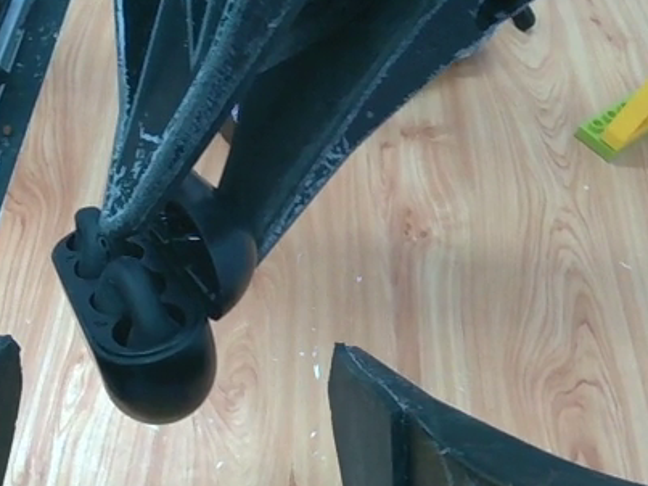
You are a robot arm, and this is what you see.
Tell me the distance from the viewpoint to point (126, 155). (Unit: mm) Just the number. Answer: 137
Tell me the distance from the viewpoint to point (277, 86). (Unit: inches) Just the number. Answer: 6.0
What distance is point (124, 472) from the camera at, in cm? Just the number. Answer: 34.9
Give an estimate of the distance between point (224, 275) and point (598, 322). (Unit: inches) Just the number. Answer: 14.9
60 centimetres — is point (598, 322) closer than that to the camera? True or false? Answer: true
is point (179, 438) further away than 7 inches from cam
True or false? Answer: true
